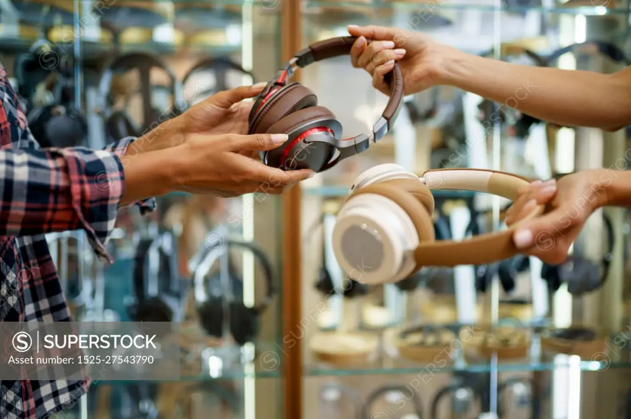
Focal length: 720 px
Q1. Would you say the brown leather headphones at 314,119 is wider than 3 inches? Reply YES or NO.
A1. YES

Q2. The headphone ear cup at 282,106 to the brown leather headphones at 314,119, how far?
A2. 1.6 inches

Q3. i need the depth for the headphone ear cup at 282,106
A3. 29.3 inches

